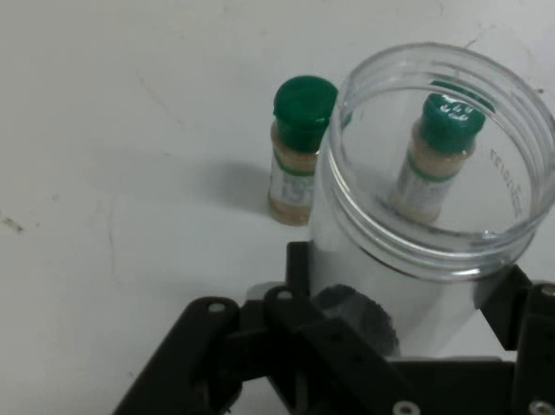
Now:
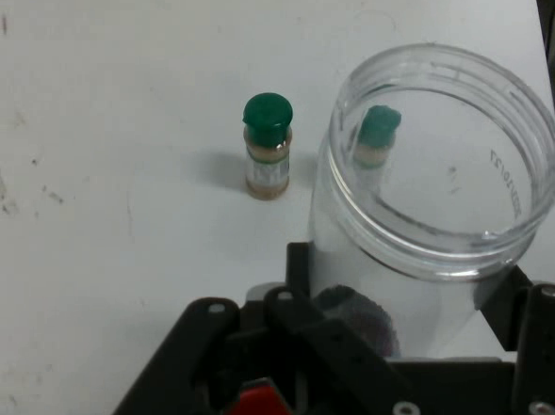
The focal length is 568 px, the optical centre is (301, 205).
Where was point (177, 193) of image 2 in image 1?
[177, 216]
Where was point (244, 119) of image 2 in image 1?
[274, 112]
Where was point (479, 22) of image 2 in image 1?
[543, 5]
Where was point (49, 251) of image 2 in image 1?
[1, 298]
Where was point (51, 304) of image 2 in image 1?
[1, 374]
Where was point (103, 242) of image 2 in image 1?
[75, 284]
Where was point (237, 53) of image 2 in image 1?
[251, 39]
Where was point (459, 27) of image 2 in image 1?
[520, 11]
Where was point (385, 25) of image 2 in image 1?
[431, 8]
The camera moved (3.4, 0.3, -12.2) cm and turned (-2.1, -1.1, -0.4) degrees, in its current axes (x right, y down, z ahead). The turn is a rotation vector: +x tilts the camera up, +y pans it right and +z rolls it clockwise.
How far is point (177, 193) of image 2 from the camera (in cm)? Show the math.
Match in image 1: (177, 216)
Lens distortion: small
With the camera's turn undone = (177, 216) rotated by (2.1, 1.1, 0.4) degrees = (188, 194)
Shift in x = 188 - 177 = 11 px
Pixels from centre = 188 - 301 = -113 px
Depth = (focal length × move right - pixels from centre × move ahead) / shift = (568 × 3.4 - (-113) × (-12.2)) / 11 = (1931.2 - 1378.6) / 11 = 552.6 / 11 = 50.2 cm
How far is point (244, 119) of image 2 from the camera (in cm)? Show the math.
Match in image 1: (274, 112)
Lens distortion: small
With the camera's turn undone = (274, 112) rotated by (2.1, 1.1, 0.4) degrees = (286, 90)
Shift in x = 286 - 244 = 42 px
Pixels from centre = 286 - 301 = -15 px
Depth = (focal length × move right - pixels from centre × move ahead) / shift = (568 × 3.4 - (-15) × (-12.2)) / 42 = (1931.2 - 183) / 42 = 1748.2 / 42 = 41.6 cm
